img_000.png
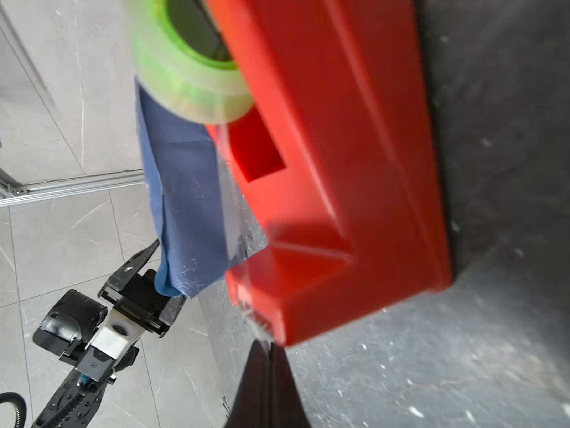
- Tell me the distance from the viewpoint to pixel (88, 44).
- ~16.3 inches
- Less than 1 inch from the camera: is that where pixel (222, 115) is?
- No
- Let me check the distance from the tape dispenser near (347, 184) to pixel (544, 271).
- ~2.3 inches
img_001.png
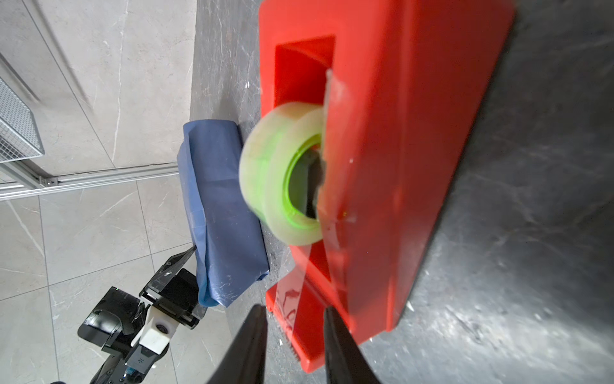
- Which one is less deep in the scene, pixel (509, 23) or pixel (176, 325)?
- Pixel (509, 23)
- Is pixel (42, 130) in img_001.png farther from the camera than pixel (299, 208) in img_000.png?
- Yes
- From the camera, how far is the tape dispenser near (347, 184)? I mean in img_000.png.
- ~2.7 inches
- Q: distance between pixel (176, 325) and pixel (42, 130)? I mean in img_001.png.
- ~22.5 inches
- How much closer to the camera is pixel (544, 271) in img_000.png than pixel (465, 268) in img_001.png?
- 1.1 inches
